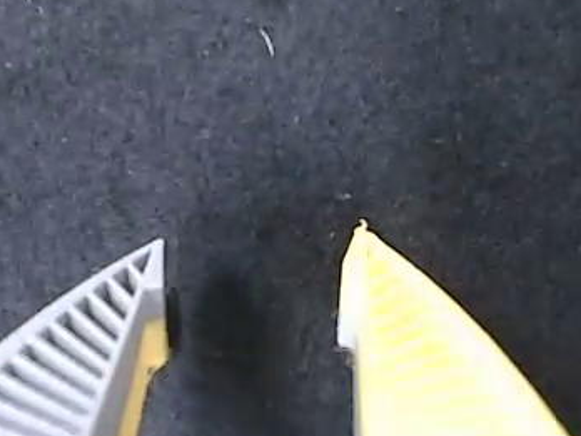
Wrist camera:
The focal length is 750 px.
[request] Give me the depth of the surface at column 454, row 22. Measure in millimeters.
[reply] Approximately 129 mm.
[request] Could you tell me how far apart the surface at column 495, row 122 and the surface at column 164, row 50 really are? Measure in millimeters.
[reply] Roughly 58 mm.
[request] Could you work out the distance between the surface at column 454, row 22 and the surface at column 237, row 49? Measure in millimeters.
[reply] Around 37 mm.
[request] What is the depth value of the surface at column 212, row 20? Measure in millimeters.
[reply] Depth: 131 mm.
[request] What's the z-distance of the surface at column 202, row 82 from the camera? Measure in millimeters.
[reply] Approximately 131 mm.
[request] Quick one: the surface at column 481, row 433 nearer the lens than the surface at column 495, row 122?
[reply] yes
